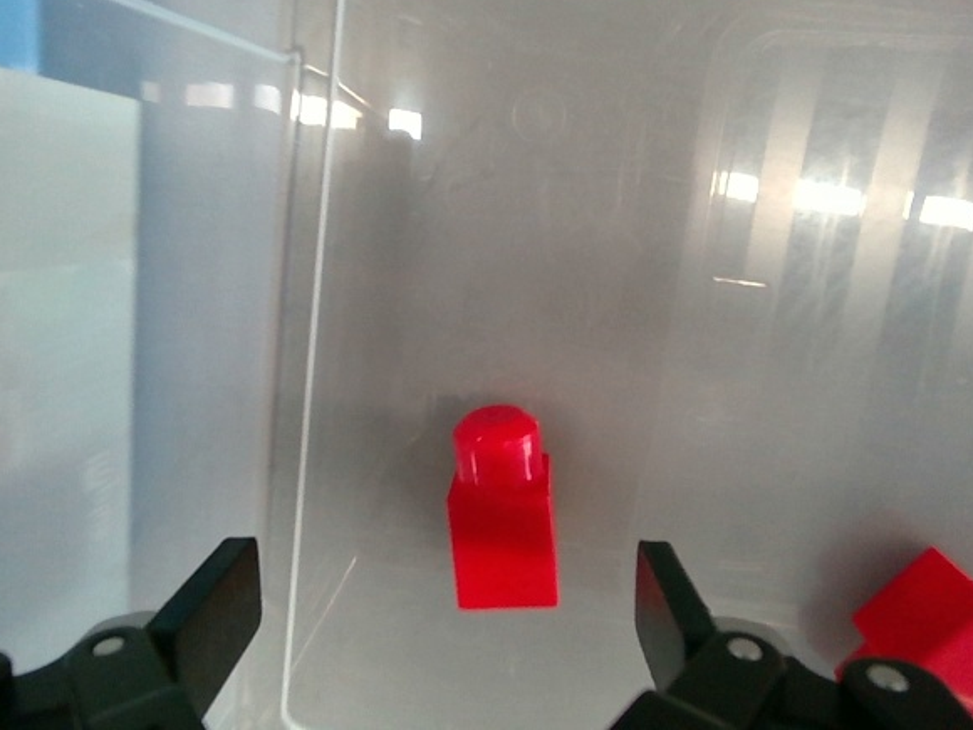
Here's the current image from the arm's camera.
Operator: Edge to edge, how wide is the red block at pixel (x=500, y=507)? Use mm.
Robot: approx. 31 mm
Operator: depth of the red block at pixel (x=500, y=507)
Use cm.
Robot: approx. 19.3 cm
